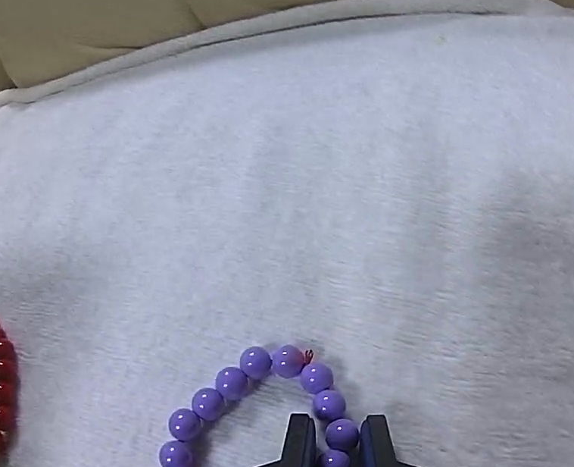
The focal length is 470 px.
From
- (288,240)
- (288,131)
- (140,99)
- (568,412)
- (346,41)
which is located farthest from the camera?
(140,99)

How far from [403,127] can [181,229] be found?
9.3 centimetres

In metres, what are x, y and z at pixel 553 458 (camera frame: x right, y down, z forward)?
(0.066, 0.054, 0.092)

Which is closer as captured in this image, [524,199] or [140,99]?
[524,199]

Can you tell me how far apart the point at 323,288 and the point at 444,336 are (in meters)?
0.04

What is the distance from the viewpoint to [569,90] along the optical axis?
0.553 feet

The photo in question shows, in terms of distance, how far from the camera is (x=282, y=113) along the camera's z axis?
201 mm

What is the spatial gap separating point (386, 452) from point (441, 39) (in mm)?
197

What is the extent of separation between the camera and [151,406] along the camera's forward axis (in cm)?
13.2

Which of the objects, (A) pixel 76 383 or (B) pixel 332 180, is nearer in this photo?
(A) pixel 76 383

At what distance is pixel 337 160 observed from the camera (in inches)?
6.84

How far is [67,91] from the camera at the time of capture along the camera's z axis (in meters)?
0.31

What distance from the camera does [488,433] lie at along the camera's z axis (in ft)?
0.34

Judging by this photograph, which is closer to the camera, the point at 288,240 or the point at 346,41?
the point at 288,240

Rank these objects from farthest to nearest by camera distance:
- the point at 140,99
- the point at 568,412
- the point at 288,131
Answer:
the point at 140,99
the point at 288,131
the point at 568,412

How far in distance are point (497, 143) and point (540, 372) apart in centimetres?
8.9

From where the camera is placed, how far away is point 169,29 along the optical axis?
0.934 ft

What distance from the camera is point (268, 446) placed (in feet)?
0.38

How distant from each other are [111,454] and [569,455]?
5.20 inches

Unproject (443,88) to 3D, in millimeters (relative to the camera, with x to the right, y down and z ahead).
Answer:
(65, -64, 186)

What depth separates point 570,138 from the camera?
0.498 ft

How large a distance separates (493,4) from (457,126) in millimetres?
117

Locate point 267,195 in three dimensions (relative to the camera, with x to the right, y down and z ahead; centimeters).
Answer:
(-0.7, -1.4, 17.2)
